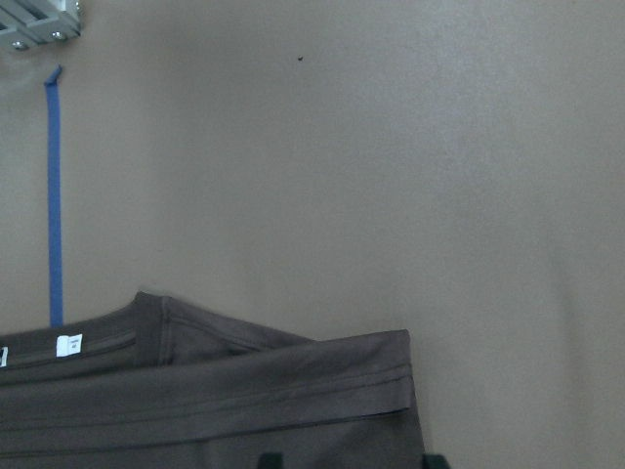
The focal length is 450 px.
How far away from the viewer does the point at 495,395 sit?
24.8cm

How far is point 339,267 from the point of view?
0.901 ft

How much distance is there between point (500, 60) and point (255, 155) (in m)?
0.163

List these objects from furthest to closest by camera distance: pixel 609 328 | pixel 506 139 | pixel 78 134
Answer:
pixel 78 134, pixel 506 139, pixel 609 328

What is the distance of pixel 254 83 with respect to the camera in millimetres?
303

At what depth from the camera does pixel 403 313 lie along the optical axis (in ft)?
0.864

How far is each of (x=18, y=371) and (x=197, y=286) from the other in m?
0.139

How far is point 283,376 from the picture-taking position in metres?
0.268

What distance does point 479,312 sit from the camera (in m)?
0.256

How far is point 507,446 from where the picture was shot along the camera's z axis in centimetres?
24.3

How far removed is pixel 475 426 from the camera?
9.74 inches

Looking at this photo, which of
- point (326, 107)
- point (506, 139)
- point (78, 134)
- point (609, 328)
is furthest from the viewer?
point (78, 134)

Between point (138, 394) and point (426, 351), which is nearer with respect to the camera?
point (426, 351)

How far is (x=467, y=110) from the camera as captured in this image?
0.274 metres

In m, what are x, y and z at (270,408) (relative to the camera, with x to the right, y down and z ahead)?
(-0.025, 0.104, 0.267)

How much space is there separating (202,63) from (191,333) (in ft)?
0.601

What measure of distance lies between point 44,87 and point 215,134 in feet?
0.468

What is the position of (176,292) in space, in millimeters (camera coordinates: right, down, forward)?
(-89, 39, 292)

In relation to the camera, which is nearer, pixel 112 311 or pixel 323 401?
pixel 323 401

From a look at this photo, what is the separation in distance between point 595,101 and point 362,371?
206 mm

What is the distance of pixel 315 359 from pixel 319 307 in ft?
0.099

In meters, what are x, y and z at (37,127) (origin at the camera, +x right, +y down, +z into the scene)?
(-0.202, -0.077, 0.330)

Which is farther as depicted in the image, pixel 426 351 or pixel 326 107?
pixel 326 107
